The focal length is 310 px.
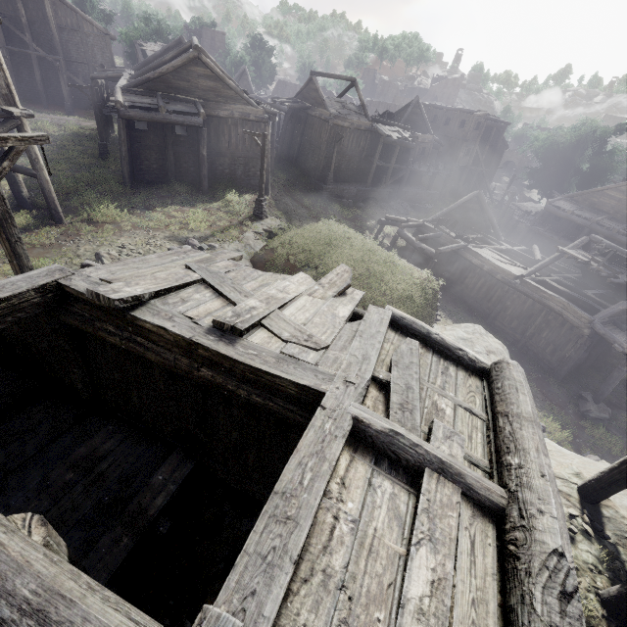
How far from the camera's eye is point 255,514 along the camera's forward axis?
5.74 m

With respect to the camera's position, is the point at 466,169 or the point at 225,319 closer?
the point at 225,319

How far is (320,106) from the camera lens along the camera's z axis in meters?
31.0

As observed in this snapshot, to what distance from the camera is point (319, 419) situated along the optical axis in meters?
3.23

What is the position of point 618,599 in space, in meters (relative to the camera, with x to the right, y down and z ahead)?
(5.13, 4.80, 5.27)

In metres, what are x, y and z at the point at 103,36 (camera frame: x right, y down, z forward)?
(-24.36, -32.08, 36.34)

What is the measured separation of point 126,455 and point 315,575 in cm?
483

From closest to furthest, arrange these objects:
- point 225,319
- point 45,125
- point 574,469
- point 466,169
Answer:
point 225,319 → point 574,469 → point 45,125 → point 466,169

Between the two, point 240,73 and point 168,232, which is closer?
point 168,232

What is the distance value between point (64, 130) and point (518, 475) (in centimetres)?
4187

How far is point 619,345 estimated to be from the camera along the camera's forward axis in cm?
1565

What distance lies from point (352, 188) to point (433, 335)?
100.0ft

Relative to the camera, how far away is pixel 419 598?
2.43 meters

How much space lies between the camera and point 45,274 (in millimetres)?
4562

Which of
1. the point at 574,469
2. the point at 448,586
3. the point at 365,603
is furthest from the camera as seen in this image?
the point at 574,469

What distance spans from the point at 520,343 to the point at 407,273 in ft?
30.4

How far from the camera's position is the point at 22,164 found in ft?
68.2

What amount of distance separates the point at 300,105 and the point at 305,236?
22.5 m

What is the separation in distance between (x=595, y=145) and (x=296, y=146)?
33.2 m

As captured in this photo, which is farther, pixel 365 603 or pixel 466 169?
pixel 466 169

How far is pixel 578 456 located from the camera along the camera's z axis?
952 centimetres

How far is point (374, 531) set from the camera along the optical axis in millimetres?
2746

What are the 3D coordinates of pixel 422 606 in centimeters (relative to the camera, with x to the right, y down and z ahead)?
(84, 225, 240)
